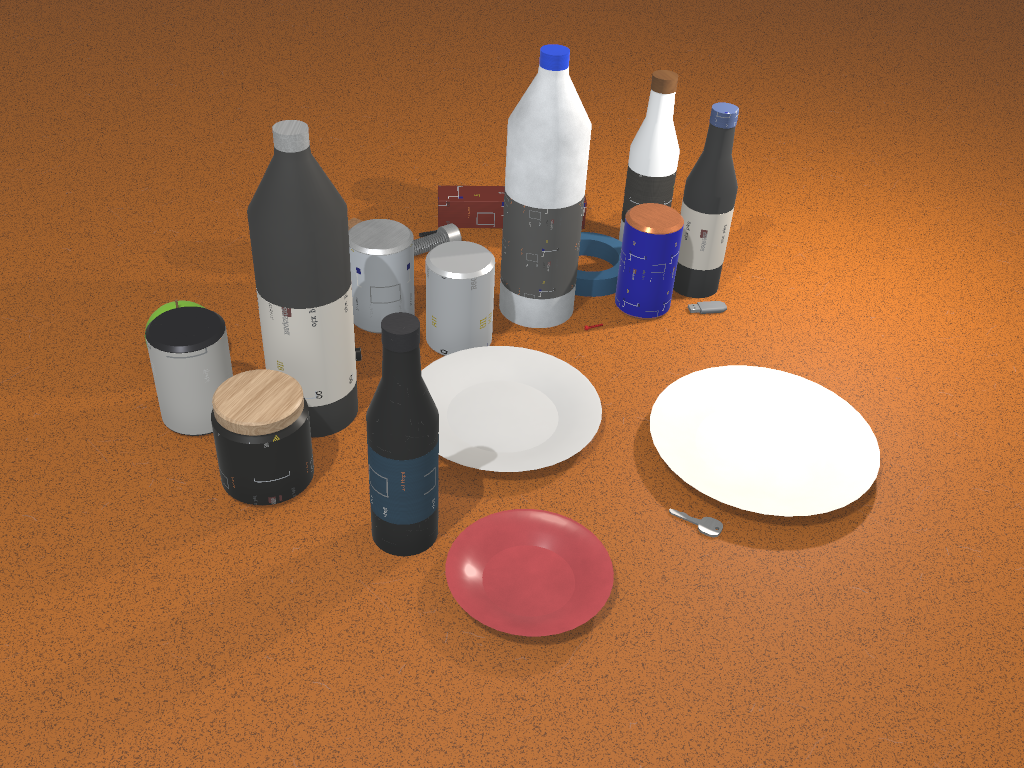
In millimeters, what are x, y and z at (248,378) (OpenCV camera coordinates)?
(-240, -5, 971)

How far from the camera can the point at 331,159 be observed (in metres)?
1.53

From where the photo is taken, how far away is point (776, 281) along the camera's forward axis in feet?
4.37

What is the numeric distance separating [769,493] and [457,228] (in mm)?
539

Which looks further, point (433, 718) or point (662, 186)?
point (662, 186)

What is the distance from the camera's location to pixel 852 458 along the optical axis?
1058 millimetres

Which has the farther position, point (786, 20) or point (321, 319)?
point (786, 20)

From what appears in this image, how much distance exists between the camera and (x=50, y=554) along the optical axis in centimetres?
92.8

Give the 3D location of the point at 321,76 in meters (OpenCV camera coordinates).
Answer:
(-0.315, -0.509, 1.766)

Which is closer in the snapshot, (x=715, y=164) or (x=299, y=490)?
(x=299, y=490)

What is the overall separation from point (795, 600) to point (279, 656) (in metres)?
0.44

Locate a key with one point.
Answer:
(703, 524)

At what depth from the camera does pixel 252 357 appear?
1.16m

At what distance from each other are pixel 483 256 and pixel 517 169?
98mm

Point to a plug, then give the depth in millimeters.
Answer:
(707, 307), 1267 millimeters

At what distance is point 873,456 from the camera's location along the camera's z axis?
41.37 inches

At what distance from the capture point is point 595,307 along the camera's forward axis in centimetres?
126.9

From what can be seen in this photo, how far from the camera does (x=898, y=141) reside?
5.488 ft

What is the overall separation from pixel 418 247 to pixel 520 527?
47.9cm
